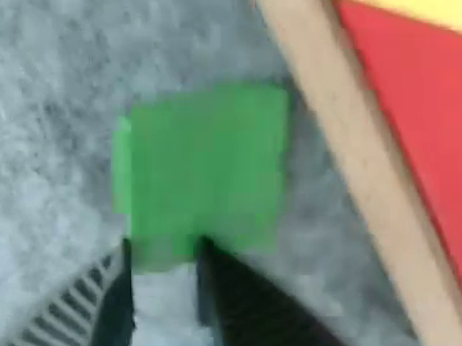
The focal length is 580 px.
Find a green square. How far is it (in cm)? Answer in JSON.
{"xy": [197, 156], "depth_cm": 11.0}
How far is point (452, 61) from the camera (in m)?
0.106
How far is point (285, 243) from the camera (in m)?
0.130
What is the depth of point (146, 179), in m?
0.108
